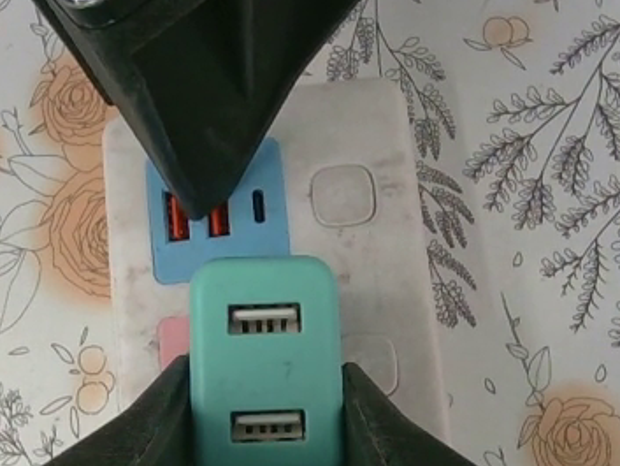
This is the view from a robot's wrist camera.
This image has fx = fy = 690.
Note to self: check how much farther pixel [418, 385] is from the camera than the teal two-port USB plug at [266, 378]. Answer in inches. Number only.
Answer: 1.7
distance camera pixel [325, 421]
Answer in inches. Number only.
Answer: 4.5
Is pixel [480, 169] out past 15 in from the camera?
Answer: No
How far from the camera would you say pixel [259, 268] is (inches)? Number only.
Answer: 4.7
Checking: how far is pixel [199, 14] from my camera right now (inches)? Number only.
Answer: 4.6
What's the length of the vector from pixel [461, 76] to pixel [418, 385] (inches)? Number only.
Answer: 3.9
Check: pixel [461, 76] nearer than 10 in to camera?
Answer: Yes
